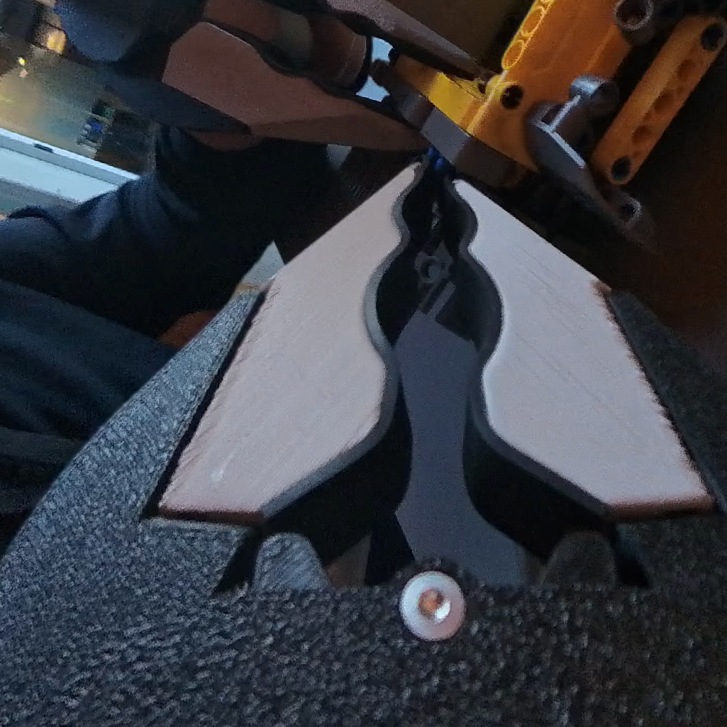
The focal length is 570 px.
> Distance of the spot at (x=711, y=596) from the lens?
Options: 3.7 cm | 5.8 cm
5.8 cm
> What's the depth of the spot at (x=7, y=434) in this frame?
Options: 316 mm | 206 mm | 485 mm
316 mm
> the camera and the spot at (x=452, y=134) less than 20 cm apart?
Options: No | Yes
Yes
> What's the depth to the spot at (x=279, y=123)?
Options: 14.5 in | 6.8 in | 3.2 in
6.8 in
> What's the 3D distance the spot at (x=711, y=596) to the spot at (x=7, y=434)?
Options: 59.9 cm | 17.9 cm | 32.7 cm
32.7 cm
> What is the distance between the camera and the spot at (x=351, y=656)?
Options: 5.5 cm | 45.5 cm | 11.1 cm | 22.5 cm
5.5 cm
